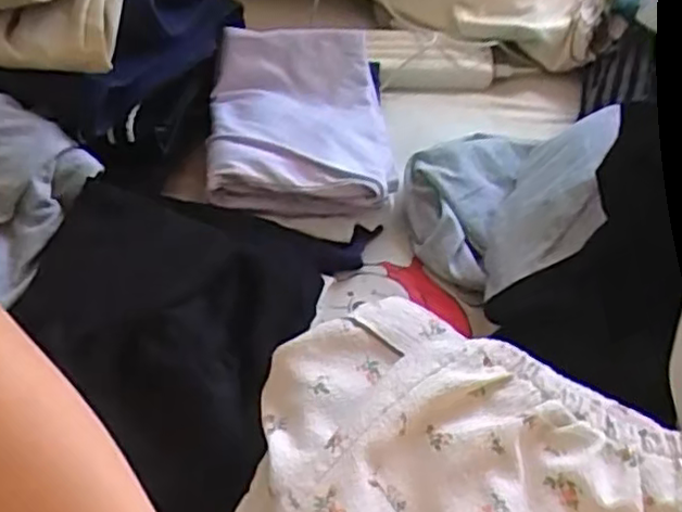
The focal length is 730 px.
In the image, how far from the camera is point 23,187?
0.460m

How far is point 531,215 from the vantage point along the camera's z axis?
1.732ft

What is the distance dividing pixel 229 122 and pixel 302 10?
0.228m

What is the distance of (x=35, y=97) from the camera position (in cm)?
48.8

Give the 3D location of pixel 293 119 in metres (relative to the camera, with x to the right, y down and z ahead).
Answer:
(-0.039, -0.112, 0.599)

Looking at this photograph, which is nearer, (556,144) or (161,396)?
(161,396)

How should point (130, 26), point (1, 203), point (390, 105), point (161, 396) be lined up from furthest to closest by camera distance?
point (390, 105)
point (130, 26)
point (1, 203)
point (161, 396)

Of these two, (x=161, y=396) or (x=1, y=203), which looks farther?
(x=1, y=203)

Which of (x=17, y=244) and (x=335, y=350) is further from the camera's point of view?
(x=17, y=244)

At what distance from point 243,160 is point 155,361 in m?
0.201

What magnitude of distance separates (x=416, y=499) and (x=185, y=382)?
0.136 m

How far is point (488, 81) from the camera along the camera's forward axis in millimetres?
745

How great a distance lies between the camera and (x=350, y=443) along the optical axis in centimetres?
34.9

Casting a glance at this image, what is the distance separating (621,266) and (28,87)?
0.410m

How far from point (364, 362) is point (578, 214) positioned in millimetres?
210

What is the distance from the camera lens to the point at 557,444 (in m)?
0.366

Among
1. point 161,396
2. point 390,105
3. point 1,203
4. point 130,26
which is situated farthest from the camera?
point 390,105

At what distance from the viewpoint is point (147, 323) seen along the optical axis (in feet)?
1.281

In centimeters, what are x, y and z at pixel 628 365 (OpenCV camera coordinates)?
(18.4, 7.0, 46.8)

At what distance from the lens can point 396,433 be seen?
1.157 feet

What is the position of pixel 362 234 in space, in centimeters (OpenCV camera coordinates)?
(1.7, -1.7, 57.8)

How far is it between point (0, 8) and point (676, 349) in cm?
47.6

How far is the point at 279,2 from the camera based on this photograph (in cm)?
72.6
